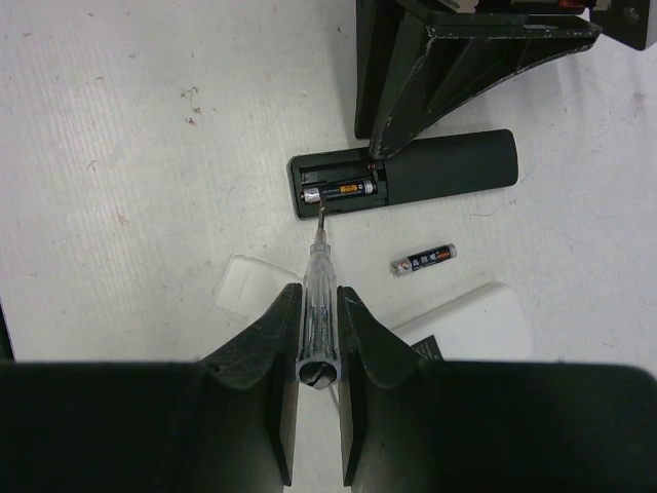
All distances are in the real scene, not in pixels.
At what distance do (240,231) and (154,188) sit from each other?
53mm

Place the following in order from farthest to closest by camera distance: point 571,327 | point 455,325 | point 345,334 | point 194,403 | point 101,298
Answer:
point 571,327 > point 455,325 > point 101,298 > point 345,334 > point 194,403

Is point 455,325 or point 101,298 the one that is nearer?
point 101,298

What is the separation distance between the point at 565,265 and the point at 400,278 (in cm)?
12.8

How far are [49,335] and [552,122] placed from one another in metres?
0.346

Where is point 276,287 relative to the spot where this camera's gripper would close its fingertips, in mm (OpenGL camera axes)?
(-27, -6, -91)

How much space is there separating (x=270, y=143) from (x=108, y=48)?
10.1 centimetres

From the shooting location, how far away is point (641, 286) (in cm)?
30.6

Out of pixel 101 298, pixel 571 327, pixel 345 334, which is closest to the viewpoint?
pixel 345 334

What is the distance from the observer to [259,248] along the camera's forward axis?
239 millimetres

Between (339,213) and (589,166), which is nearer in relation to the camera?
(339,213)

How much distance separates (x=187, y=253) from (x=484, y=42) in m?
0.188

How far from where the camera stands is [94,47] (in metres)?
0.219

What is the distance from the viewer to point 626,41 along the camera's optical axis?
220mm

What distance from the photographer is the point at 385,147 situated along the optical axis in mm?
226

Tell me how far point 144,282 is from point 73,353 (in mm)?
52

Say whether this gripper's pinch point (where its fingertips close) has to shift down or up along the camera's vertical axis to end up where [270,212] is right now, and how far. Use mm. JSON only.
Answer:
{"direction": "up", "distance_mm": 38}

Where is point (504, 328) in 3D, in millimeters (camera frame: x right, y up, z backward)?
(114, -53, -258)

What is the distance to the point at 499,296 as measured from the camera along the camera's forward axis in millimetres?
257

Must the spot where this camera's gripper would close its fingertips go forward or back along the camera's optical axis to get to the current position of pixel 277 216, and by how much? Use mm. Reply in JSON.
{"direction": "forward", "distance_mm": 93}

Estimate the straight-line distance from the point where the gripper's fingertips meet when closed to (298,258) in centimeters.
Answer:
9.7

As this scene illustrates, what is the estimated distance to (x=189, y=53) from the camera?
0.754ft

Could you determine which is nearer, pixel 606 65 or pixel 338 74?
pixel 338 74

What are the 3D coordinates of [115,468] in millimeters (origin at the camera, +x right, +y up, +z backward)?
(-15, -16, -28)

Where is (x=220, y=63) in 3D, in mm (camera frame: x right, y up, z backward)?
(-62, 106, -234)

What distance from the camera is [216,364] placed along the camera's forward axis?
0.077m

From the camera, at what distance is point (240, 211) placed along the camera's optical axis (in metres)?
0.237
